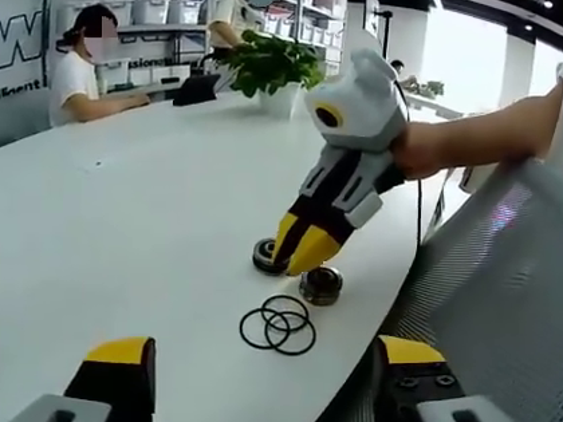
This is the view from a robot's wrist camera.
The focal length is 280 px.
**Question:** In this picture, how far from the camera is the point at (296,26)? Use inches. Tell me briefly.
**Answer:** 125.4 inches from the camera.

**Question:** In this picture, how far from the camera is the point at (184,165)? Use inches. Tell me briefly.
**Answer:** 20.9 inches from the camera.

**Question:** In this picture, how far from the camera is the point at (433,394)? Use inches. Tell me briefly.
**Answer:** 2.5 inches from the camera.

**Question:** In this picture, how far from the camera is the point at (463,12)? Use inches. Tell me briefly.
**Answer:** 137.7 inches from the camera.

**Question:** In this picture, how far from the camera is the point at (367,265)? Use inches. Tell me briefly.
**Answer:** 12.6 inches from the camera.

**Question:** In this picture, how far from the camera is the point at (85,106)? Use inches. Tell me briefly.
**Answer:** 33.0 inches from the camera.

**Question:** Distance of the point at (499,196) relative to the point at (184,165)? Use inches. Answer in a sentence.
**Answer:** They're about 20.7 inches apart.

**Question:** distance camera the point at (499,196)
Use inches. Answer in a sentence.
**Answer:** The depth is 10.2 inches.

